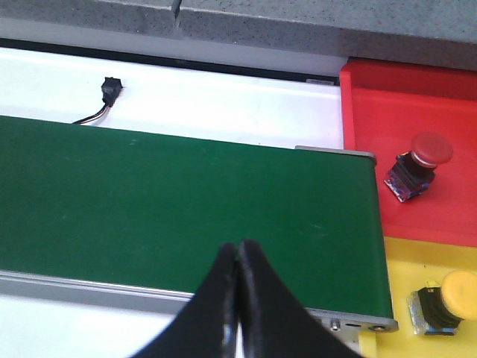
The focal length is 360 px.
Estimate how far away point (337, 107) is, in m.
0.474
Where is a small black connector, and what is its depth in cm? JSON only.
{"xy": [112, 87], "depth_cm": 46.0}
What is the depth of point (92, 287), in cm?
27.6
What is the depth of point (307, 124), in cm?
45.6
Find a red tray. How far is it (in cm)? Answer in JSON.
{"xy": [391, 101], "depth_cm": 48.1}
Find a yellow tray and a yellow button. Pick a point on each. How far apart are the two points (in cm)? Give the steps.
Yellow tray: at (416, 262), depth ≈ 35.4 cm
Yellow button: at (459, 283), depth ≈ 27.7 cm
Gap in the image plane ≈ 0.5 cm
Depth gap = 35.4 − 27.7 = 7.7 cm
Distance = √(gap in the image plane² + depth gap²) = √(0.5² + 7.7²) = 7.7 cm
